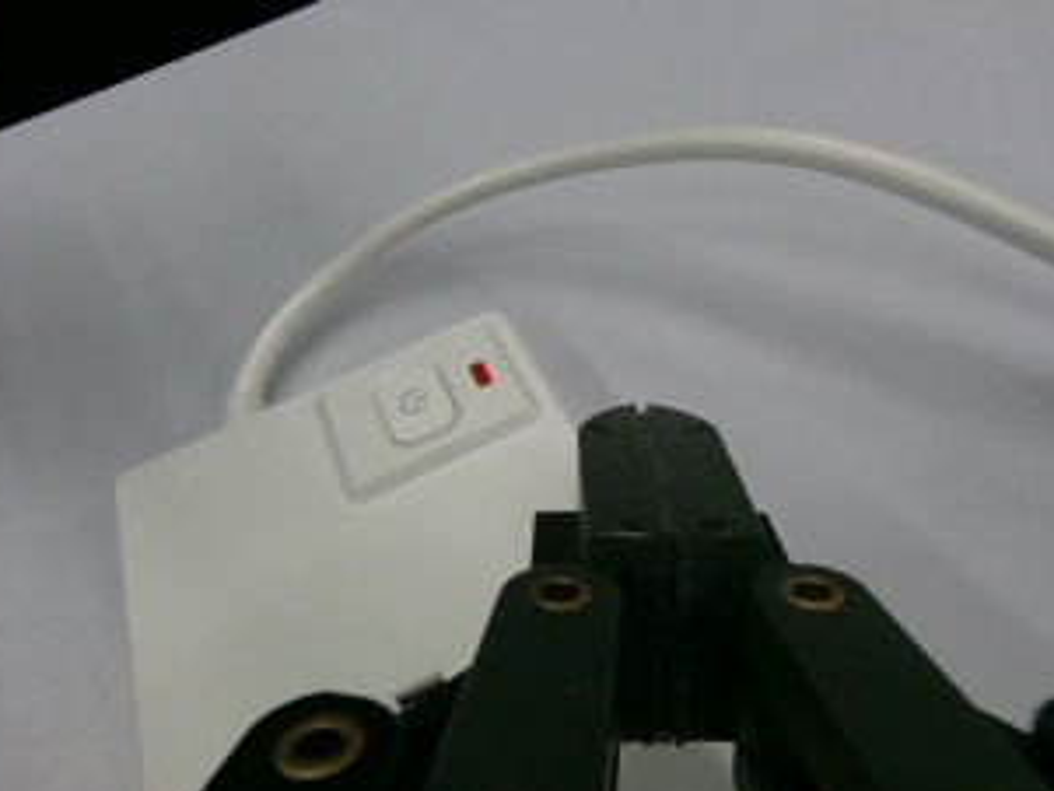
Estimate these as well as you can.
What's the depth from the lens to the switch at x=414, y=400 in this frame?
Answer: It's about 145 millimetres away.
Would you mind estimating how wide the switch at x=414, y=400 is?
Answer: Looks like 12 millimetres.
